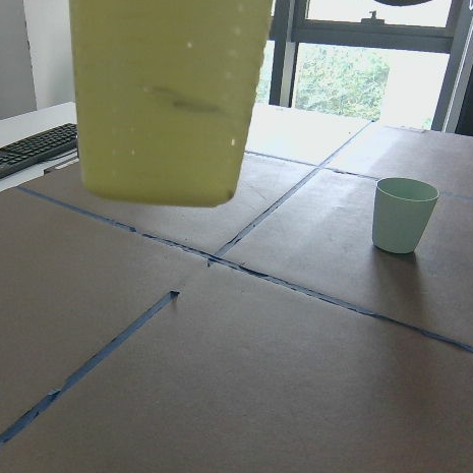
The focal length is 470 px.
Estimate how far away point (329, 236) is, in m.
0.67
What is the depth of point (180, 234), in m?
0.67
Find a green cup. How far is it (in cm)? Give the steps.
Location: (404, 203)
Opposite edges: (399, 252), (409, 180)
Size in the image = √((409 − 399)² + (252 − 180)²) = 73 px
Actual size ≈ 9.9 cm
Distance = focal length × actual size / size in the image = 470 × 9.9 / 73 = 63.7 cm
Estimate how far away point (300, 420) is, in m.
0.39
